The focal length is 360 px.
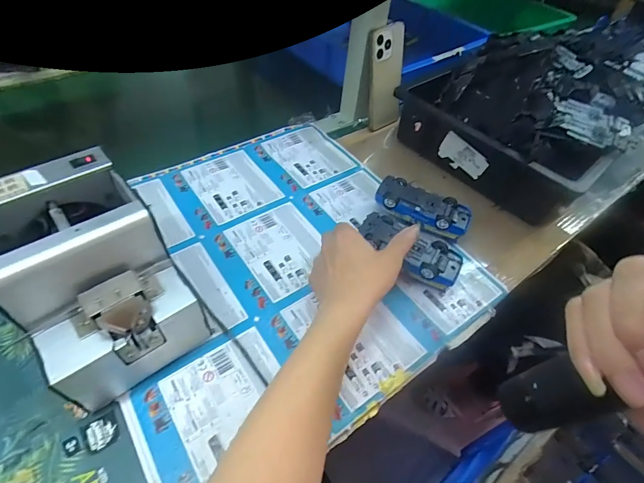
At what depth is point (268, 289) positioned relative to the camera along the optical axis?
432mm

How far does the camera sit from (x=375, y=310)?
0.42m

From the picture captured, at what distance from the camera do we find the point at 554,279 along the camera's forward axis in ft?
2.81

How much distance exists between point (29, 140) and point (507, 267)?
58.96 inches

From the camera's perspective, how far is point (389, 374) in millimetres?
375

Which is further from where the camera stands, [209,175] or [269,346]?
[209,175]

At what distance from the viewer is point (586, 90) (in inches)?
23.73

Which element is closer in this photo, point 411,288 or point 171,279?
point 171,279

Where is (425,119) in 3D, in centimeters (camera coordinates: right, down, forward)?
(16.9, -19.9, 58.6)

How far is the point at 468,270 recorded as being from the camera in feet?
1.54

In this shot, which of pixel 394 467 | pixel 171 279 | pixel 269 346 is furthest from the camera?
pixel 394 467

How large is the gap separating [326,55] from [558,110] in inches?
17.99

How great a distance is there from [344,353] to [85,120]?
1.44 metres

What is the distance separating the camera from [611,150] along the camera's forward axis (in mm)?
524

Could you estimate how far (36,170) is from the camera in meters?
0.33

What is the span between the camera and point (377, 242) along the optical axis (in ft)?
1.44

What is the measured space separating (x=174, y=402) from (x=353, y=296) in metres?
0.20

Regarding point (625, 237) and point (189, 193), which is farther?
point (625, 237)

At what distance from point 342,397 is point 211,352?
0.475 ft

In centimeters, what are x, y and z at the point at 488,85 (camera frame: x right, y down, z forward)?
(26.2, -24.6, 56.2)

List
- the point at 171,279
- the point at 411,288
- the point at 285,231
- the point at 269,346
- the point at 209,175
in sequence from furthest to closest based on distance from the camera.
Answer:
the point at 209,175
the point at 285,231
the point at 411,288
the point at 269,346
the point at 171,279

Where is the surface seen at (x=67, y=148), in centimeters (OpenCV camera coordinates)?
(-92.9, -34.0, 130.6)

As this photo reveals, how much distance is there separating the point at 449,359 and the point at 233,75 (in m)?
1.05
